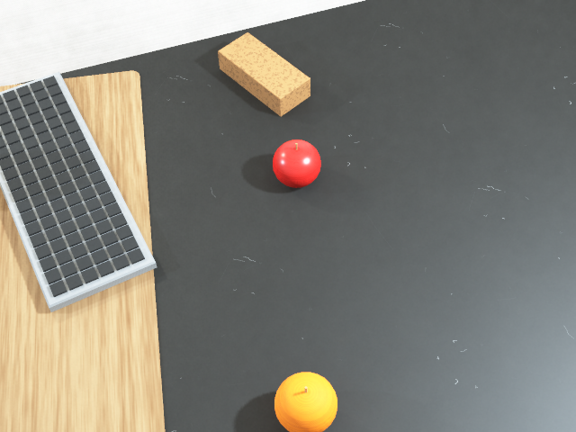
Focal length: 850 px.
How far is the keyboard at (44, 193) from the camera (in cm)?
103.3
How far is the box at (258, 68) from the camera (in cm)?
120.6
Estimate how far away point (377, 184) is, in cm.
107.1
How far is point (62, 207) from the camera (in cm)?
103.4
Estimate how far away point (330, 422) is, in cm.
85.4
